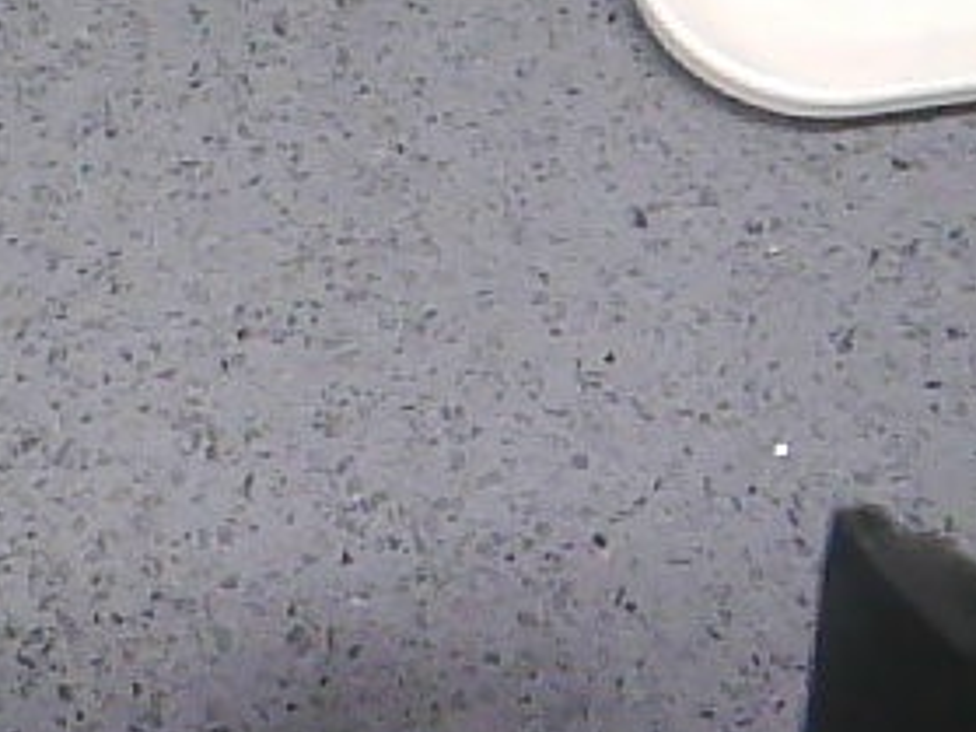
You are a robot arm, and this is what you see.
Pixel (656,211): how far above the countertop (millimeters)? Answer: 0
